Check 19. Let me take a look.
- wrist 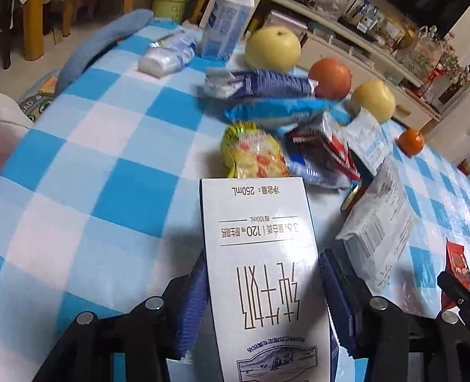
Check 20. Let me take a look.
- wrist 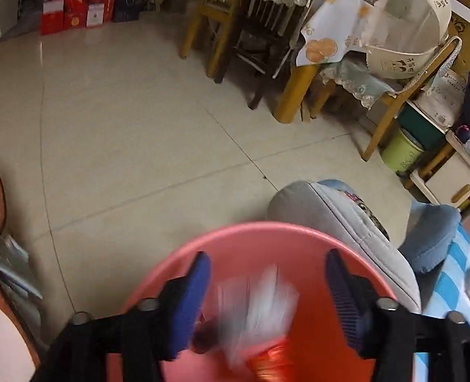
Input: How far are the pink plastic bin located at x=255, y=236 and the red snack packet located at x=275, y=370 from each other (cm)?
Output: 14.5
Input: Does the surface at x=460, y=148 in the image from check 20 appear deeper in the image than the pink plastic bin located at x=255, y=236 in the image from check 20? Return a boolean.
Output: True
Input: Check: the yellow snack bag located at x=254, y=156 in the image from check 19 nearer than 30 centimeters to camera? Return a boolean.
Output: True
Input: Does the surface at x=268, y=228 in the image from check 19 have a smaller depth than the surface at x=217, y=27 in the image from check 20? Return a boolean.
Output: True
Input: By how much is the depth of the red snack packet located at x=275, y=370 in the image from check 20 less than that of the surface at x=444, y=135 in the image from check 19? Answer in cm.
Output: 110.5
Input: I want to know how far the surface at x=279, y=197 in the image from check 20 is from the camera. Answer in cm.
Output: 33.3
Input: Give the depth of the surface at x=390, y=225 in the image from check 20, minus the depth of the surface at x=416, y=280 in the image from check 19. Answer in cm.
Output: 79.0
